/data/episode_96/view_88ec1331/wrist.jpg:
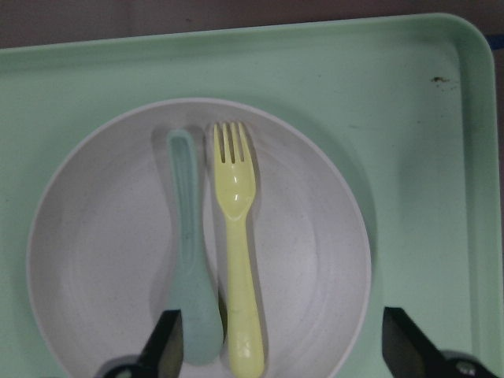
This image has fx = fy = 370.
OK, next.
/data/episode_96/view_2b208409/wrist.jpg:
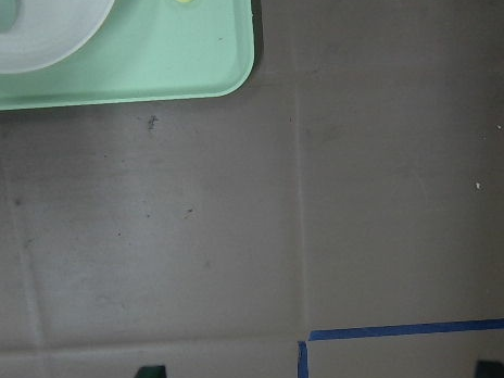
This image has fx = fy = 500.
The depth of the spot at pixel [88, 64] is 0.415 meters.
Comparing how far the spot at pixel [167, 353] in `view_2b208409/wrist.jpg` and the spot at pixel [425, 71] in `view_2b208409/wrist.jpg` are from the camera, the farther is the spot at pixel [167, 353] in `view_2b208409/wrist.jpg`.
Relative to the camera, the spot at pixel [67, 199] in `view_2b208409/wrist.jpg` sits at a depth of 0.443 meters.
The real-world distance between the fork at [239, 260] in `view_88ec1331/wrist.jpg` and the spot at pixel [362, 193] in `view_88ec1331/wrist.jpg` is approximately 0.089 meters.
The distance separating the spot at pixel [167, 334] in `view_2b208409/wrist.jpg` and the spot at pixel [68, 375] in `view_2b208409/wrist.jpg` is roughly 0.104 meters.
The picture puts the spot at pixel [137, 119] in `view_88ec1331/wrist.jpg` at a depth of 0.207 meters.
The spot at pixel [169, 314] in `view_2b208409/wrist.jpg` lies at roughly 0.466 meters from the camera.
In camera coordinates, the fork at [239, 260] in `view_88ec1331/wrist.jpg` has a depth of 0.225 meters.
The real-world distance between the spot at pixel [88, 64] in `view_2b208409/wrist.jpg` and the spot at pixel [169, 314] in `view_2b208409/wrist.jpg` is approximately 0.228 meters.
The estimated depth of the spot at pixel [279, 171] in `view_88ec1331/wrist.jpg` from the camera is 0.229 meters.
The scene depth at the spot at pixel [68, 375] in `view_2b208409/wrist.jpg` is 0.483 meters.
